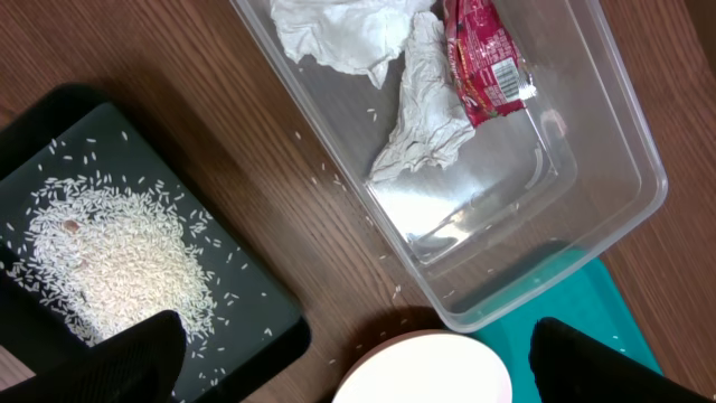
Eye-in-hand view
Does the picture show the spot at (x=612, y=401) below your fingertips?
yes
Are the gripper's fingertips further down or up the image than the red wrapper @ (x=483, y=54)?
down
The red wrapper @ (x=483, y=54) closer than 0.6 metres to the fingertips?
yes
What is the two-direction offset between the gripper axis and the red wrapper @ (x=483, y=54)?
right: 0.098 metres and up: 0.052 metres
